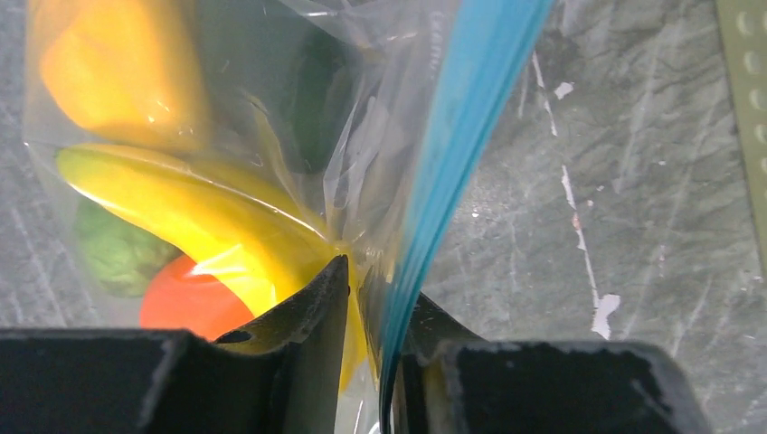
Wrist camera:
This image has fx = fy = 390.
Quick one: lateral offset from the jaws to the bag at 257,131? 0.065 m to the left.
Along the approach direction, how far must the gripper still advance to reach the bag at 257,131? 0.095 m.
